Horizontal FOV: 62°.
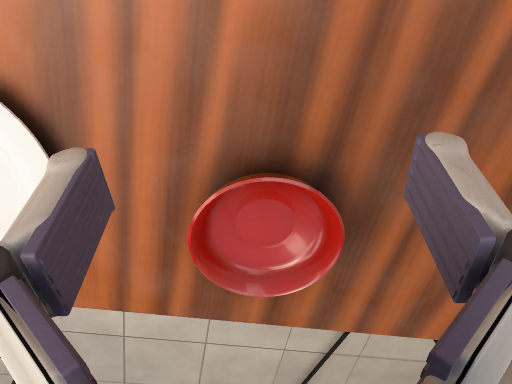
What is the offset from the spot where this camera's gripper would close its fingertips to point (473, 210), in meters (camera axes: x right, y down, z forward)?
(0.051, 0.011, -0.036)

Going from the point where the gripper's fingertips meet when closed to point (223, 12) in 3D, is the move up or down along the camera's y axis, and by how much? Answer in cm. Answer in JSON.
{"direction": "up", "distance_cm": 9.5}

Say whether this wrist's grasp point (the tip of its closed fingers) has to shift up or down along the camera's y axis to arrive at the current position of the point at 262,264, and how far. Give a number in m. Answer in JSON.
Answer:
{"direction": "down", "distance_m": 0.064}

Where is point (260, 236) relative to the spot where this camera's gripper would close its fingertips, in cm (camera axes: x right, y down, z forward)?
(0.3, 4.1, 18.9)

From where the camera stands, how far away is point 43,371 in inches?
2.93

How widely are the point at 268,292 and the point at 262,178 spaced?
10.5cm

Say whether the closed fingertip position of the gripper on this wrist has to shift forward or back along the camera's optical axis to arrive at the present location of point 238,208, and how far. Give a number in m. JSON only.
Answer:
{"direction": "forward", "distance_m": 0.173}

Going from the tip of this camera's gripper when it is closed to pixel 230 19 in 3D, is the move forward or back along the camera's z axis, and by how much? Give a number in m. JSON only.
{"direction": "forward", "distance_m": 0.106}

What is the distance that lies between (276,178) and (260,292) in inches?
4.15

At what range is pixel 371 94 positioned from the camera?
27.0cm

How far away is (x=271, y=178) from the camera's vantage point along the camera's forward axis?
26.8 cm

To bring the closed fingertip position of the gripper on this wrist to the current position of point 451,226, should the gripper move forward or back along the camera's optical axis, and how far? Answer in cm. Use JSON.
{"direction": "back", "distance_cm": 2.9}

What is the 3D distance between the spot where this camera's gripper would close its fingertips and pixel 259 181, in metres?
0.132

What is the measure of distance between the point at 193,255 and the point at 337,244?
0.103m

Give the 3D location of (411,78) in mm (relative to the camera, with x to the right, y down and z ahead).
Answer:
(97, -71, 265)

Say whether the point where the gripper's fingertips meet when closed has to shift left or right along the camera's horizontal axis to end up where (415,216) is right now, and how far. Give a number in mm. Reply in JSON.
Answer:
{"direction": "right", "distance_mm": 49}

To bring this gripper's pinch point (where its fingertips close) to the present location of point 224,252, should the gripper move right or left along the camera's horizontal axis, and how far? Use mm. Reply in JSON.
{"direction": "left", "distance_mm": 24}

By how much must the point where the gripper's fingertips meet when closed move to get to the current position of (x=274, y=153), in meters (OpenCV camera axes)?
(0.013, -0.020, 0.157)

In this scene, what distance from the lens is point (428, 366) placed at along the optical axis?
0.253ft

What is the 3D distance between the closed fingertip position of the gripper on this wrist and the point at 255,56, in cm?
14.0
